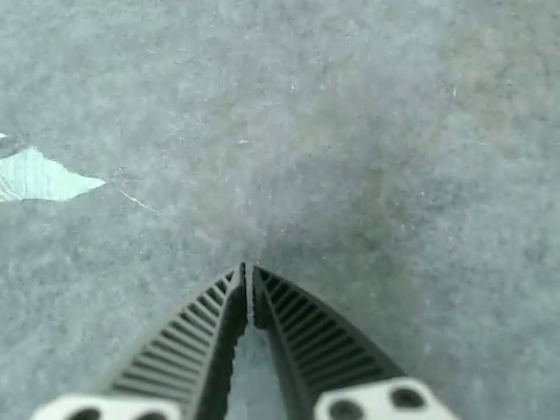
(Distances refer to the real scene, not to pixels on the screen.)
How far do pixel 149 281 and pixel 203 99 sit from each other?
8.2 centimetres

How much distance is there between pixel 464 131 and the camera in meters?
0.170

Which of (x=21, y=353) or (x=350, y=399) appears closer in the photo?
(x=350, y=399)

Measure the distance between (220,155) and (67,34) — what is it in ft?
0.322

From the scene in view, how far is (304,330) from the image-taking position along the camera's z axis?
9.9 cm

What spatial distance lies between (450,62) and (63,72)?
0.579ft

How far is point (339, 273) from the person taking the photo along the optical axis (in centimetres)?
15.5

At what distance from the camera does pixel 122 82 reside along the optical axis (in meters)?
0.180

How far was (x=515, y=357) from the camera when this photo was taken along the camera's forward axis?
145 mm

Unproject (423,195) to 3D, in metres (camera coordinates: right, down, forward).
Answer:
(0.059, -0.006, 0.163)

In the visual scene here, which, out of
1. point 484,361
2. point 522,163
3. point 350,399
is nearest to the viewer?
point 350,399

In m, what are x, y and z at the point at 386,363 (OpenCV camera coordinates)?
(0.023, 0.033, 0.085)

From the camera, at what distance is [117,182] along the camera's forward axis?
0.549 feet

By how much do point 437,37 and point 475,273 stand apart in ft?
0.355

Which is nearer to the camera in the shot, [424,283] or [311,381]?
[311,381]

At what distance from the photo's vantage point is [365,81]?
177 millimetres

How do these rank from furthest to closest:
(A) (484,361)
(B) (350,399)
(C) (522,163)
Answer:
(C) (522,163) > (A) (484,361) > (B) (350,399)

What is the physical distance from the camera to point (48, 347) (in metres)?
0.149

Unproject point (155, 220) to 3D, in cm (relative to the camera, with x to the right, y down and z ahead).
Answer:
(-5.1, 0.5, 16.2)

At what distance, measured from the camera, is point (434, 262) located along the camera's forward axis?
15.5 cm

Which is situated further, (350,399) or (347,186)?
(347,186)

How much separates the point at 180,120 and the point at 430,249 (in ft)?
0.389

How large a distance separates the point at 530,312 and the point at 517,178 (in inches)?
2.11
